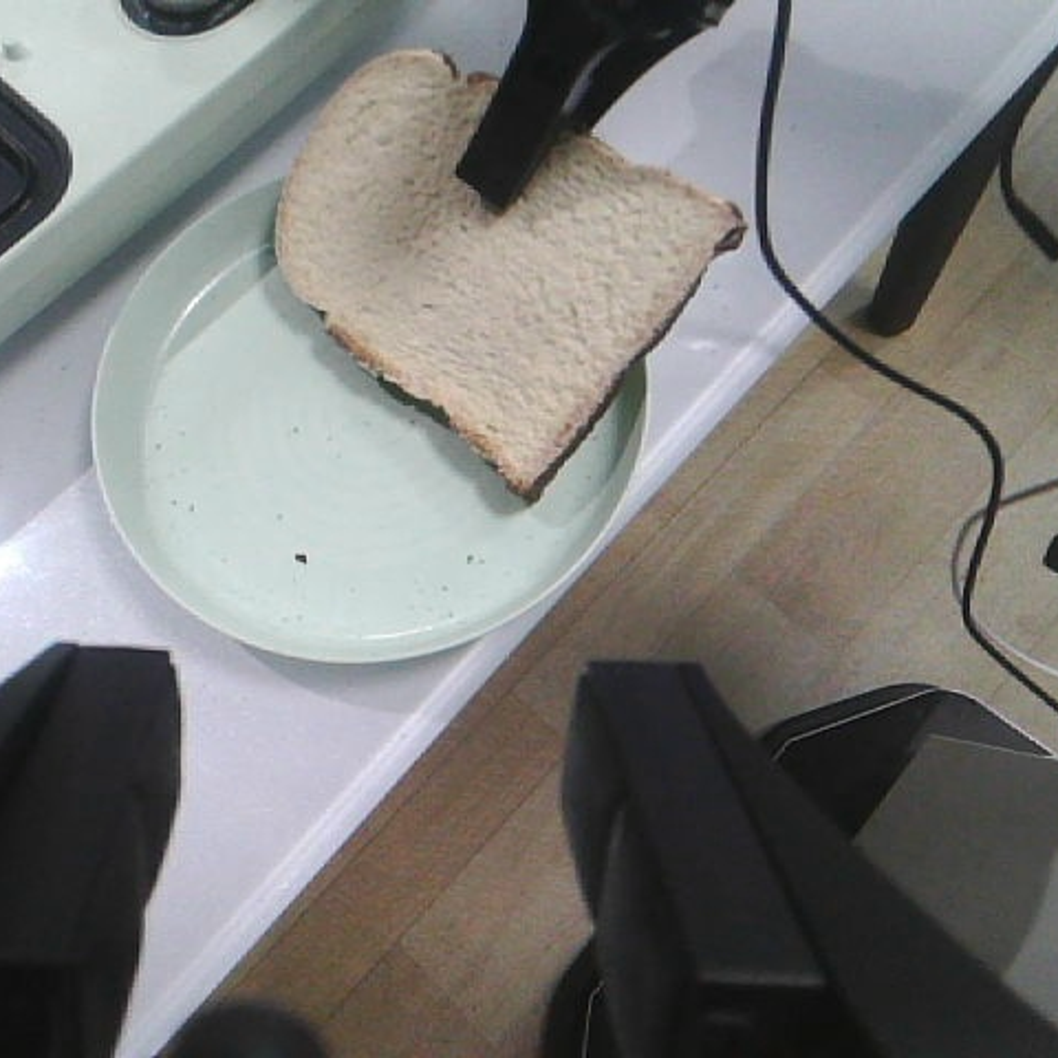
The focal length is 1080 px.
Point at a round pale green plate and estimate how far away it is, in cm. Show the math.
Location: (303, 508)
Edges: (110, 339), (570, 568)
Apparent span = sqrt((570 - 110)**2 + (568 - 339)**2) = 514 px
Actual span ~ 17.4 cm
Depth = focal length * actual span / apparent span = 1080 * 17.4 / 514 = 36.6 cm
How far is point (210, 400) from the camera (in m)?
0.380
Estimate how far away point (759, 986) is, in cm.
7.3
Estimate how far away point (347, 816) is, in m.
0.332
